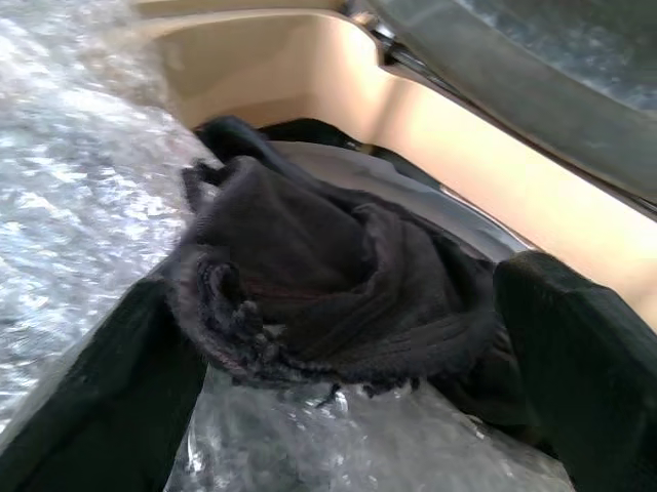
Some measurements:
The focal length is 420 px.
- the spot at (23, 244)/the spot at (618, 176) closer to camera: spot at (23, 244)
- which farther the spot at (275, 77) vs the spot at (189, 400): spot at (275, 77)
- farther item, the spot at (151, 227) vs the spot at (625, 111): spot at (625, 111)
- depth of the spot at (41, 237) (cm): 9.4
